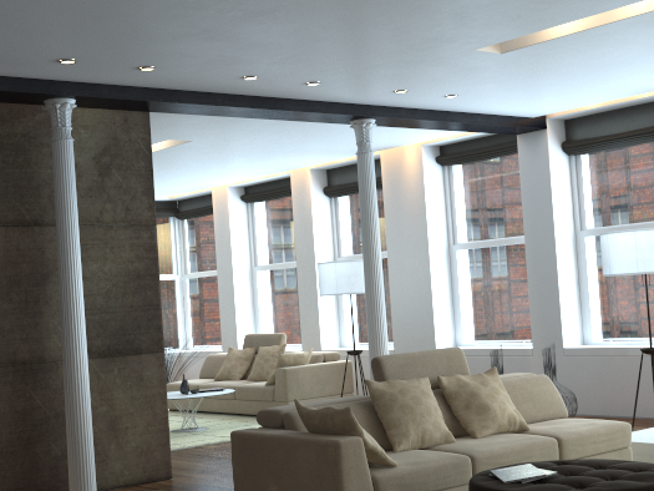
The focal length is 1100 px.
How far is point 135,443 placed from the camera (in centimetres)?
843

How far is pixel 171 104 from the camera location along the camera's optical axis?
8.44 m

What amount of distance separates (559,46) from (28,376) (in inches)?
176

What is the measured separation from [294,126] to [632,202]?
340cm

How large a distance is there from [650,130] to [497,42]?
350cm

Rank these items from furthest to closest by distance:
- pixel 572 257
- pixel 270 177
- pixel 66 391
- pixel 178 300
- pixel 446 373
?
pixel 178 300 > pixel 270 177 > pixel 572 257 > pixel 66 391 > pixel 446 373

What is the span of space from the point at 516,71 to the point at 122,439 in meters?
4.16

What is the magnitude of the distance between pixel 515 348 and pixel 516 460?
5.10 metres

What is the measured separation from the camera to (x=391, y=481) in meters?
5.97

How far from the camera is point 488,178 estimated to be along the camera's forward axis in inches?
486

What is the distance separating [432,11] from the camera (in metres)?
6.63

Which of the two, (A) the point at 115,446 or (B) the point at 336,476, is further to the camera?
(A) the point at 115,446

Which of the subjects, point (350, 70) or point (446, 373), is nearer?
point (446, 373)

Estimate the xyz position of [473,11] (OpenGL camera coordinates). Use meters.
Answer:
(0.89, 1.41, -6.70)

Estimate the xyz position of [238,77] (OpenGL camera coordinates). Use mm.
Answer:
(-653, 1235, -8154)

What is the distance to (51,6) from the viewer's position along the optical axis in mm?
5939

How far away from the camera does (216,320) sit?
1649 centimetres

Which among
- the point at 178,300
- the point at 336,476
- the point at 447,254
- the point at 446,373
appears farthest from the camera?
the point at 178,300

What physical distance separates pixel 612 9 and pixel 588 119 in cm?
440

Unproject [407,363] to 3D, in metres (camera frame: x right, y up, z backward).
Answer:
(0.52, -0.76, -7.12)

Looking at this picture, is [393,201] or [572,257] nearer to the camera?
[572,257]

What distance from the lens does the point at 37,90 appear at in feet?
25.2

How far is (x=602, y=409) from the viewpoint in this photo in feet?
35.4
